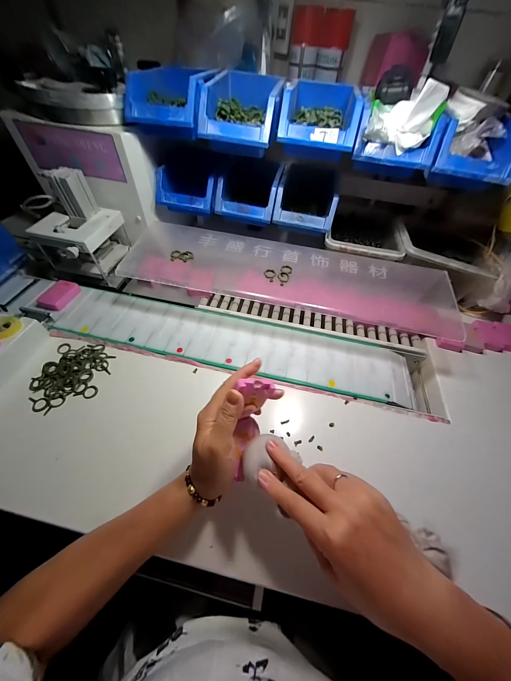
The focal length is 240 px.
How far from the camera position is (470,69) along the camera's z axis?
0.55 metres

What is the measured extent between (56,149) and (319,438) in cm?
71.6

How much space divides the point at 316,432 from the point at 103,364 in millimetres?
383

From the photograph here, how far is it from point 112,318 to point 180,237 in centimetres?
24.6

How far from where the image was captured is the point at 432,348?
49.3cm

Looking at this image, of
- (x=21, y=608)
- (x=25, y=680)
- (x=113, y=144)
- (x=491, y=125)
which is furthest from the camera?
(x=113, y=144)

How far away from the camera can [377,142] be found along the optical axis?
375 millimetres

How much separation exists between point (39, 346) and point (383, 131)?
667 millimetres

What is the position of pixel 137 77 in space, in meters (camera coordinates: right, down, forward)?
(-0.199, -0.446, 0.401)

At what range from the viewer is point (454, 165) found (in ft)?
1.20

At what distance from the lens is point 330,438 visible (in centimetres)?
37.3

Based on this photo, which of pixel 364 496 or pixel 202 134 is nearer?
pixel 364 496

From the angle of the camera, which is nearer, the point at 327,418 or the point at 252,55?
the point at 327,418

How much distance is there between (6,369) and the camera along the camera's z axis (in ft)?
1.26

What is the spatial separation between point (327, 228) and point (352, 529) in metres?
0.48

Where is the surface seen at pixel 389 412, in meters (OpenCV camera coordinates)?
(0.232, 0.124, 0.410)

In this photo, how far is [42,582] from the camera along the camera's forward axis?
0.691 ft

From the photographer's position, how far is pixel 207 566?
0.912 feet

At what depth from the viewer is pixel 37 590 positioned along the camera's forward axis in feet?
0.68

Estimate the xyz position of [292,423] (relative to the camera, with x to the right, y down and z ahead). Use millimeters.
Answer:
(60, 133, 383)

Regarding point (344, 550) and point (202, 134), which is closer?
point (344, 550)

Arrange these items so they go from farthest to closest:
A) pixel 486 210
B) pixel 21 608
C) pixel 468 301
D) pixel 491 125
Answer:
pixel 468 301
pixel 486 210
pixel 491 125
pixel 21 608

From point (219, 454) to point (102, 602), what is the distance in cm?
17.3
